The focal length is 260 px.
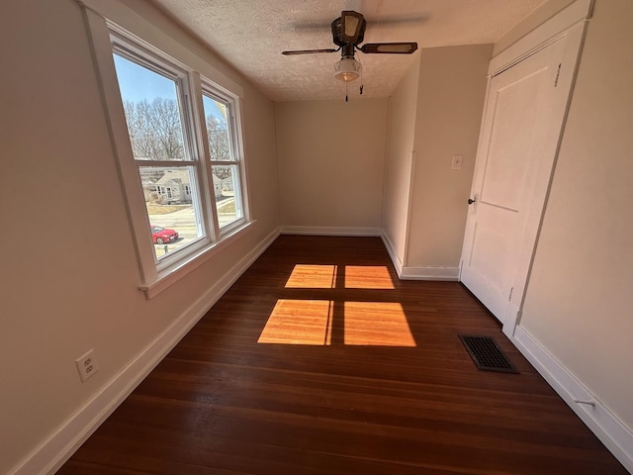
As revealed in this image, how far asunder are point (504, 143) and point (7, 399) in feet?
10.8

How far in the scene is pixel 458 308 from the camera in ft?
7.86

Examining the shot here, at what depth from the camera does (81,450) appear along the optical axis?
1.24 meters

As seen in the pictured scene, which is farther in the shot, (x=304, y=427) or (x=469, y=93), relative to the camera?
(x=469, y=93)

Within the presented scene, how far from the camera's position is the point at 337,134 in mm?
4375

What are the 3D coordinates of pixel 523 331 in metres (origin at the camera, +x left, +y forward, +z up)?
(-1.49, 1.84, -0.67)

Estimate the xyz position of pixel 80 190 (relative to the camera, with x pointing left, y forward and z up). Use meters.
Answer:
(1.17, 1.26, 0.23)

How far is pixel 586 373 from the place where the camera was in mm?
1359

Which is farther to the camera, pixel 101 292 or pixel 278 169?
pixel 278 169

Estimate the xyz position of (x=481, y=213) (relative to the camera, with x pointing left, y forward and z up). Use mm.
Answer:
(-1578, 2449, 232)

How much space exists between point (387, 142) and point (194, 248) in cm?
346

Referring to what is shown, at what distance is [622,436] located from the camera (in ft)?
3.80

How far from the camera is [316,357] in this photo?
1812 mm

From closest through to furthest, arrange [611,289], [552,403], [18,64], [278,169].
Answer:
[18,64] < [611,289] < [552,403] < [278,169]

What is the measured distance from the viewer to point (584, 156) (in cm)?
139

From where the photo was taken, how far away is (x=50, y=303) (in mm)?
1153

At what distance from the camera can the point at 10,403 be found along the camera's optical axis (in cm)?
102

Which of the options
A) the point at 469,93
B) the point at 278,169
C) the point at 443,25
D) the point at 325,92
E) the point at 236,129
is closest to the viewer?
the point at 443,25

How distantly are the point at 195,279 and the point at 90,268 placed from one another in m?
0.94

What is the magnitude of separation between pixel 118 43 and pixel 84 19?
0.98 feet

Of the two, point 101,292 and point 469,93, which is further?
point 469,93

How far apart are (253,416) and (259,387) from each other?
190mm

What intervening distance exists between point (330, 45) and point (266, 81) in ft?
4.30
